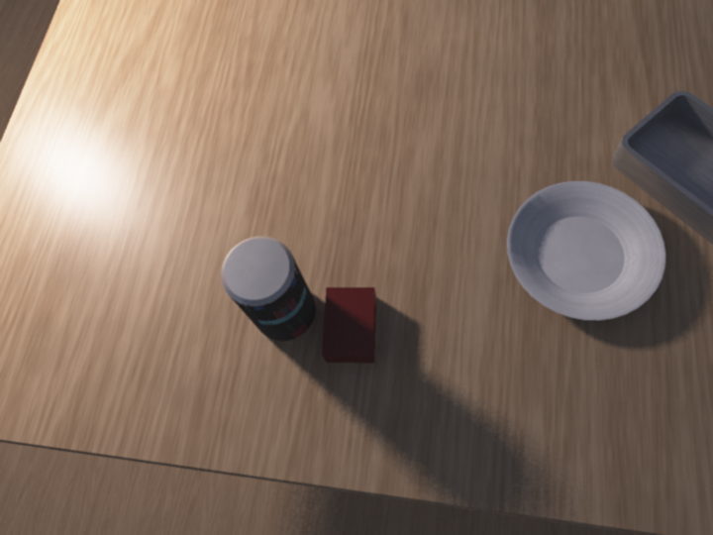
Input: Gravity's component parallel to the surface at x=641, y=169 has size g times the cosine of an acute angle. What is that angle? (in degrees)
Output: 0°.
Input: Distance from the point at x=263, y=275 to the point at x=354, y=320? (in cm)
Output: 12 centimeters.
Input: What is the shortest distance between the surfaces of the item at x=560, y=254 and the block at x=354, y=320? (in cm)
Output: 14 centimeters.
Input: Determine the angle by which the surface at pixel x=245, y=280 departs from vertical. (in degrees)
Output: 90°.
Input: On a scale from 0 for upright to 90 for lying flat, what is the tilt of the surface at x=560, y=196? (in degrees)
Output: 60°.
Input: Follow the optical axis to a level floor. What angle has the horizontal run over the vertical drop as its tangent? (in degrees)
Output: 23°.
